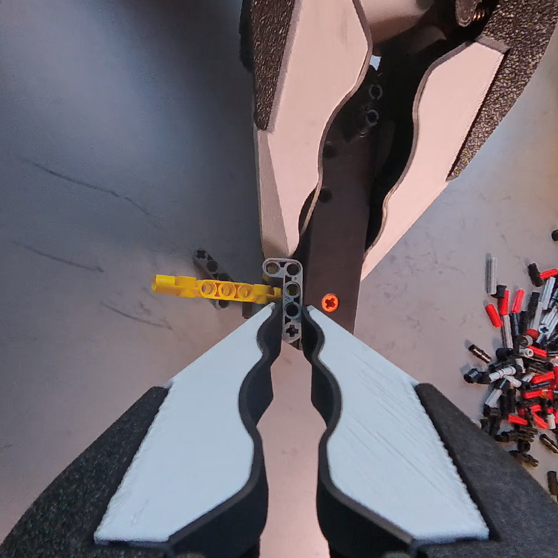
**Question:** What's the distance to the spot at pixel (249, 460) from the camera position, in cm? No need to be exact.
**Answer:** 7

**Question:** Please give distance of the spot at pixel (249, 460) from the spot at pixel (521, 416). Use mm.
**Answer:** 249

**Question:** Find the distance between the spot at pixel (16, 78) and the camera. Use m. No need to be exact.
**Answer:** 0.20

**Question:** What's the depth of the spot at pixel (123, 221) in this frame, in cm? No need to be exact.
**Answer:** 20

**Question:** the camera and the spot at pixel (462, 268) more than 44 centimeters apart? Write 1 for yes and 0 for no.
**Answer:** 0

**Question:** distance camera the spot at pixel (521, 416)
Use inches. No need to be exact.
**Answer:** 10

